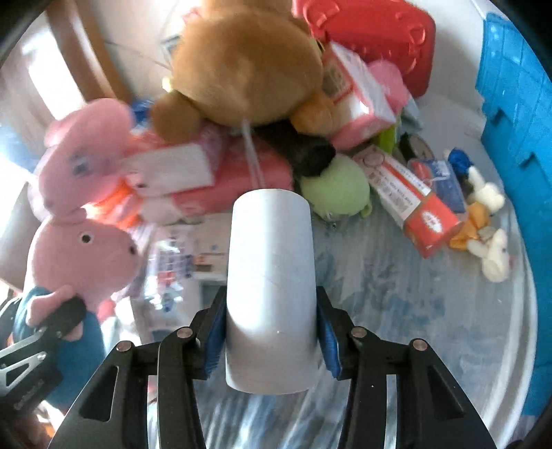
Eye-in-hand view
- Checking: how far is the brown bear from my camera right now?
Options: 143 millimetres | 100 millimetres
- 100 millimetres
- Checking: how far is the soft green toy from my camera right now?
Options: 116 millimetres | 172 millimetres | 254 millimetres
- 172 millimetres
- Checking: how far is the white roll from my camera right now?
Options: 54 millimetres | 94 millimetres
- 94 millimetres
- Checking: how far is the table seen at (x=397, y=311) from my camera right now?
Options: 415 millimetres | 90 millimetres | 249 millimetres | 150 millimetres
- 150 millimetres
